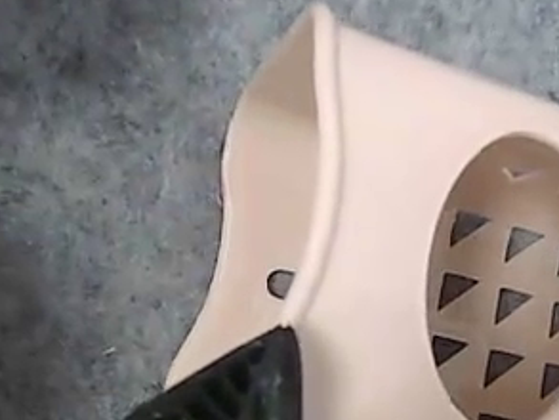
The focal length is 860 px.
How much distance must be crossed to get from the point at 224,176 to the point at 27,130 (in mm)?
48

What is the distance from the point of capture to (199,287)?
0.707 feet

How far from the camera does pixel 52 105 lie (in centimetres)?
20.9

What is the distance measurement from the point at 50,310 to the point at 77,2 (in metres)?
0.07

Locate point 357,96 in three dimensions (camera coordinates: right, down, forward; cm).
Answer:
(1.4, -2.1, 15.8)

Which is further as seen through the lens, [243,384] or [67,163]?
[67,163]

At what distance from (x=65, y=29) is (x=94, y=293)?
0.06 m

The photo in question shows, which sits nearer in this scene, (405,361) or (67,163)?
(405,361)

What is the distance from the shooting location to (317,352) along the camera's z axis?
14.5 centimetres

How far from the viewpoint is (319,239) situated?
0.15m

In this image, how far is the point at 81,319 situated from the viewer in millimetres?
205

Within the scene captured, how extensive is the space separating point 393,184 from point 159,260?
3.06 inches

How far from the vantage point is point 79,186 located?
21.0 cm

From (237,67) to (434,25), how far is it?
0.220 feet

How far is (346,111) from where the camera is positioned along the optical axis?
0.16 metres

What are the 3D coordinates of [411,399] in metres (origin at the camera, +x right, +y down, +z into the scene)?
(0.023, 0.033, 0.149)

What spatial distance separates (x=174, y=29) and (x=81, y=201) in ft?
0.16

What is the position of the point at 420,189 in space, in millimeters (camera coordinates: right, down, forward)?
(26, -4, 157)

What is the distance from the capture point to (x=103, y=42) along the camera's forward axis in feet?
0.70

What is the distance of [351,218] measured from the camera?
5.99 inches
